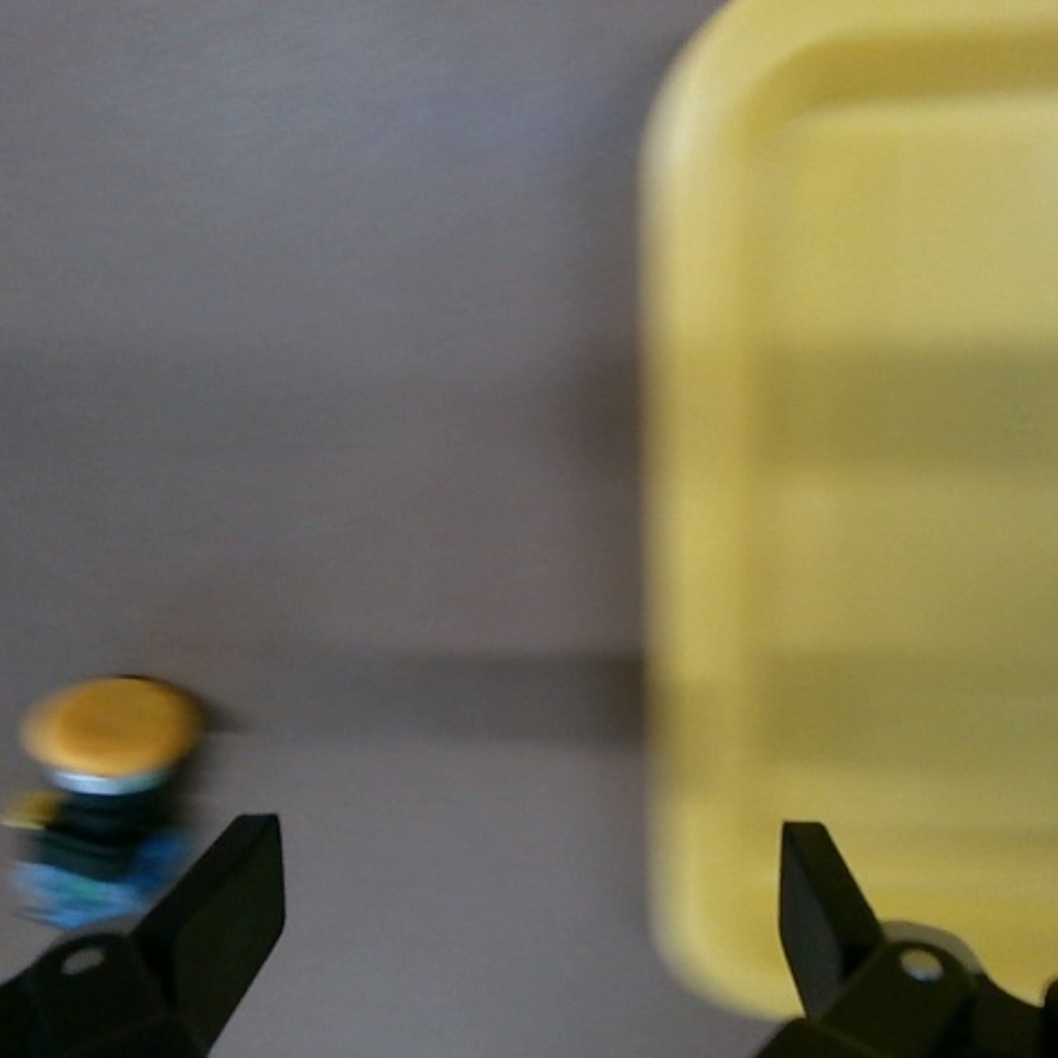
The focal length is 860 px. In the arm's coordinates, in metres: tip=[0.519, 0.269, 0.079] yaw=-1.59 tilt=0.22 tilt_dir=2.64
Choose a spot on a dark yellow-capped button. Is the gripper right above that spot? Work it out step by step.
Dark yellow-capped button: pixel (128, 726)
Spot straight below the gripper: (584, 654)
Error right in the image ≈ -0.131 m
Error up in the image ≈ -0.020 m
Image right, in the arm's axes = (cos(yaw), sin(yaw)) = (cos(-1.59), sin(-1.59)) = (-0.019, -1.000)
Image up, in the arm's axes = (-sin(yaw), cos(yaw)) = (1.000, -0.019)
Move = error right × image right + error up × image up = -0.131 × (-0.019, -1.000) + (-0.020) × (1.000, -0.019) = (-0.018, 0.131) m
Target = tip + move = (0.519, 0.269) + (-0.018, 0.131) = (0.501, 0.400) m
Distance to move = √((-0.018)² + 0.131²) = 0.132 m
Lined up (within 0.02 m)? 0.132 ≥ 0.02, so no
